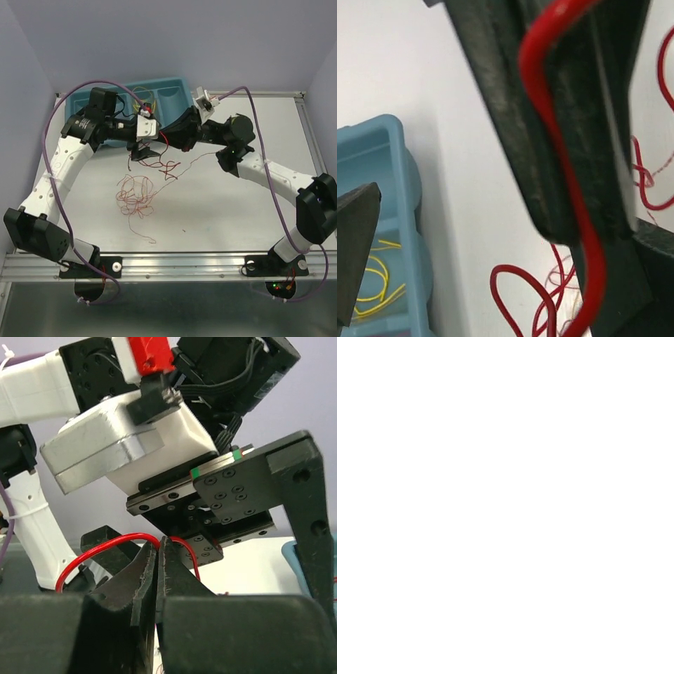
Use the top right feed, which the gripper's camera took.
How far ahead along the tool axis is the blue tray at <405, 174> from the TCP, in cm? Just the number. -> 15.3
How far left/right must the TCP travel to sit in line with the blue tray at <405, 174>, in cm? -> left by 8.7
